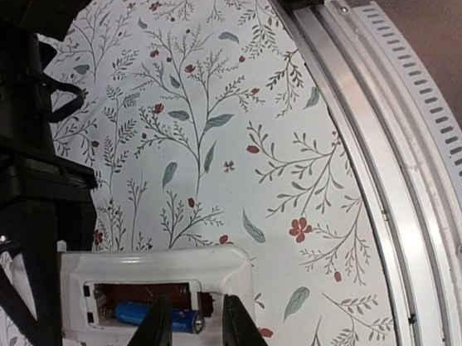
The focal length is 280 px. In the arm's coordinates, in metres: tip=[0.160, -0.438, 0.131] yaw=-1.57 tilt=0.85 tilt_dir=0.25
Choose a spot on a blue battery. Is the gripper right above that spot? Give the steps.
Blue battery: pixel (128, 312)
Going straight down, the gripper lands at: (210, 303)
Offset right in the picture ≈ -0.037 m
Offset up in the picture ≈ -0.006 m
Picture right, in the arm's axes = (cos(yaw), sin(yaw)) = (cos(-1.57), sin(-1.57)) = (0.001, -1.000)
Picture up, in the arm's axes = (-sin(yaw), cos(yaw)) = (1.000, 0.001)
Move = offset right × picture right + offset up × picture up = -0.037 × (0.001, -1.000) + (-0.006) × (1.000, 0.001) = (-0.006, 0.037) m
New position = tip + move = (0.160, -0.438) + (-0.006, 0.037) = (0.154, -0.401) m
Distance to move = √((-0.006)² + 0.037²) = 0.037 m
Lined up (within 0.02 m)? 0.037 ≥ 0.02, so no
